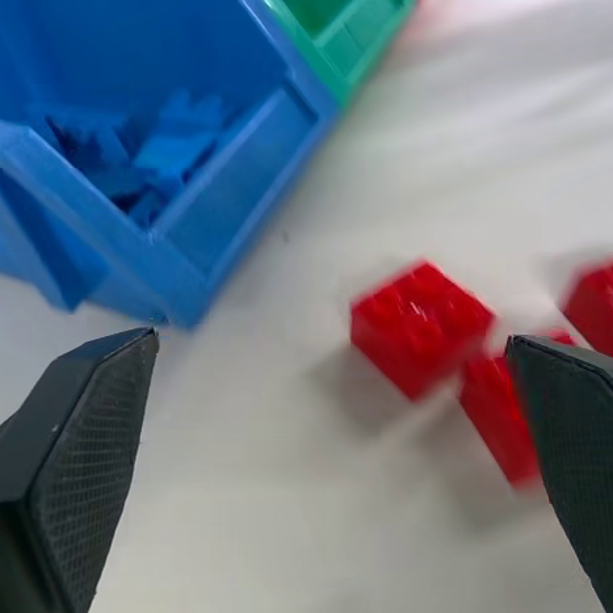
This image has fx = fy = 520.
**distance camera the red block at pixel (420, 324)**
6.1 in

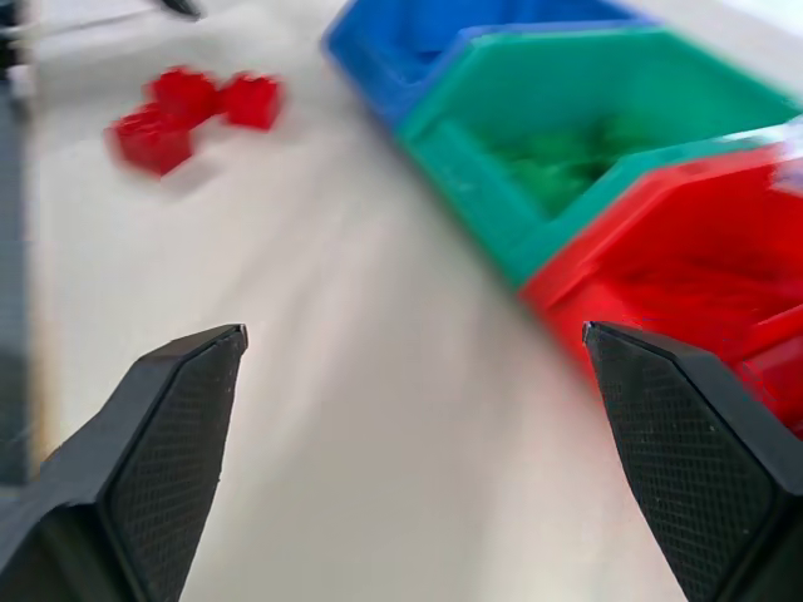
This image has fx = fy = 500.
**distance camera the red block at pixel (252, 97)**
11.6 in

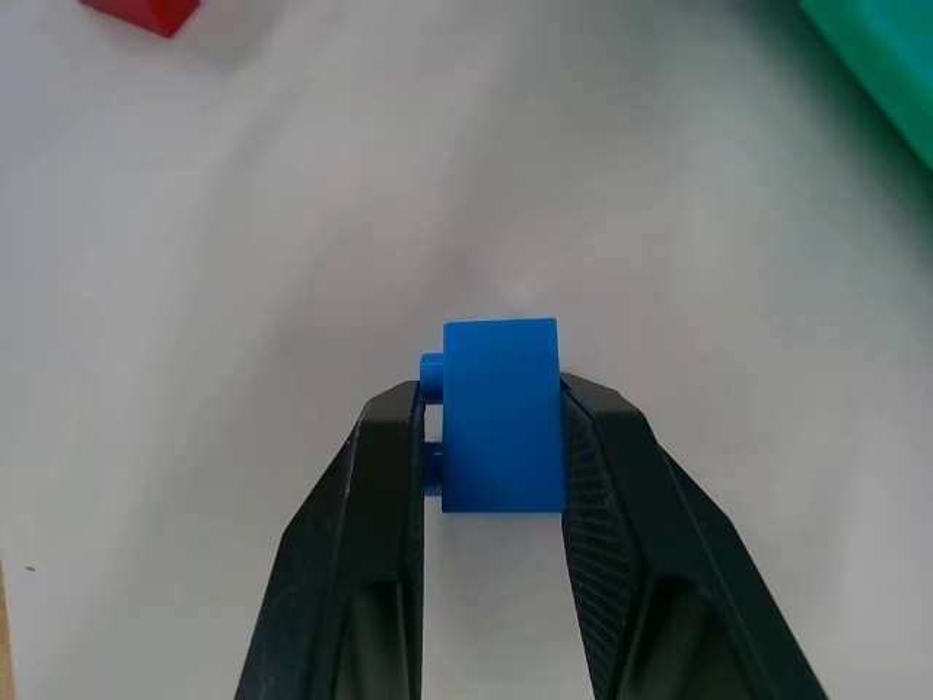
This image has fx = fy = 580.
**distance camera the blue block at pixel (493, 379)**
3.6 in

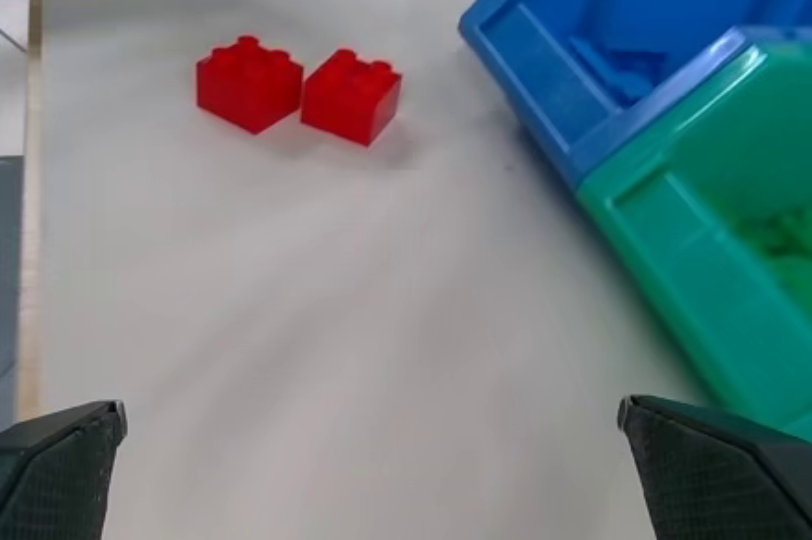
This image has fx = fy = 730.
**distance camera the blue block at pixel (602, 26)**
12.9 in

